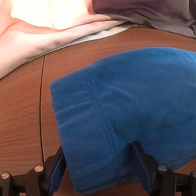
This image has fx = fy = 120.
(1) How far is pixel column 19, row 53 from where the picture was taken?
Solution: 19 centimeters
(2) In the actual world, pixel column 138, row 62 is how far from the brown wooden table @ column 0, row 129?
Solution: 21 centimeters
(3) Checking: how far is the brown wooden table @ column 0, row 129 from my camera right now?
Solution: 14 centimeters
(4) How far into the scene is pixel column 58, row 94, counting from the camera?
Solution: 11 centimeters
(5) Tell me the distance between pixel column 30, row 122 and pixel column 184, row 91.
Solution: 20 centimeters
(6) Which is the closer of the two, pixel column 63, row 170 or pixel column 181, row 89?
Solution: pixel column 63, row 170
